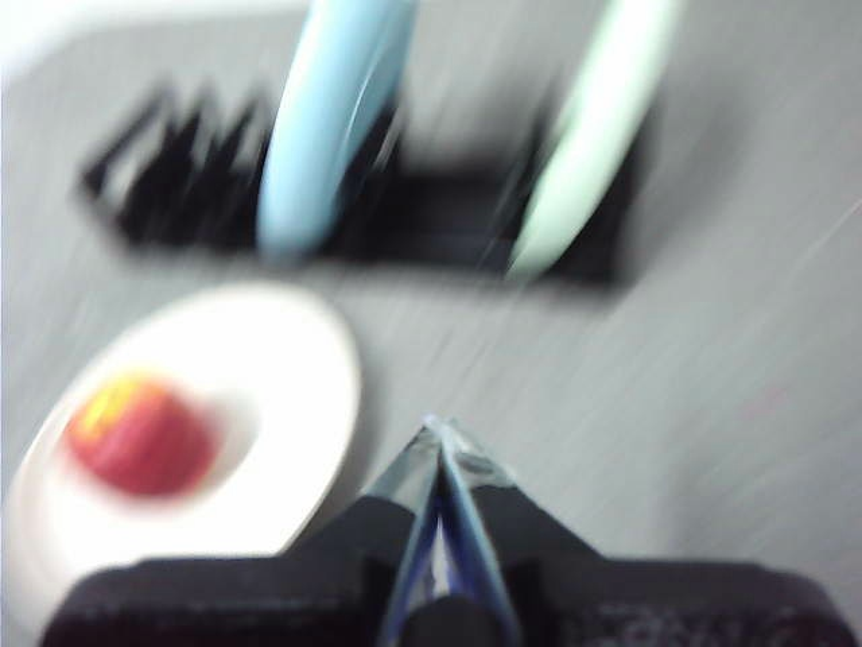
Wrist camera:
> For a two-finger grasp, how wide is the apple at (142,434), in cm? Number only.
7.2
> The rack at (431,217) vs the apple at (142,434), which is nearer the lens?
apple
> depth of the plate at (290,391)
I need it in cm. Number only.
37.5
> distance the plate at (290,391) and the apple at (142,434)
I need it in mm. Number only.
90
